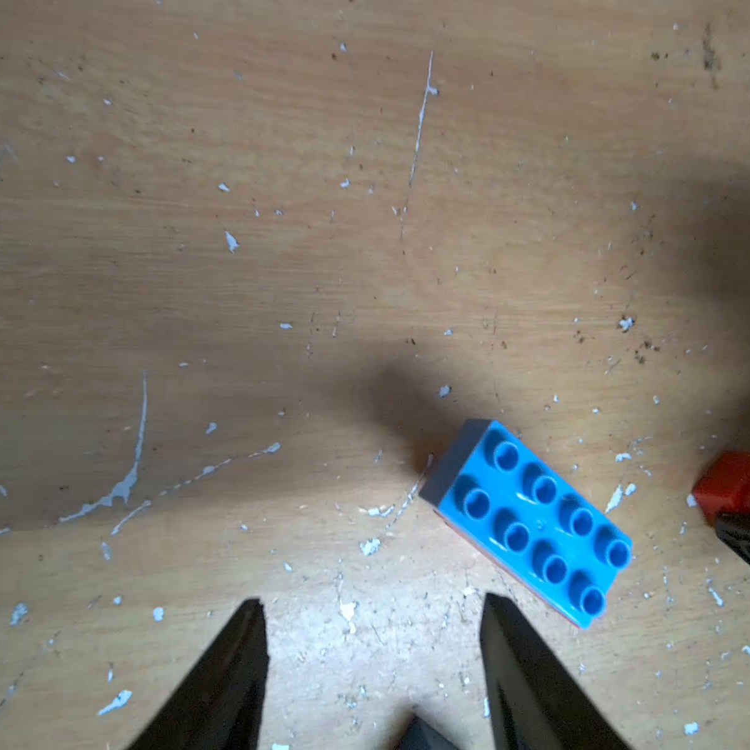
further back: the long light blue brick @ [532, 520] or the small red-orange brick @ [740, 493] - the small red-orange brick
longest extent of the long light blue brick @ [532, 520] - 8 cm
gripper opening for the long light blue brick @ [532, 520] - 4 cm
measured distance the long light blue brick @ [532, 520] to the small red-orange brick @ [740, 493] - 13 cm
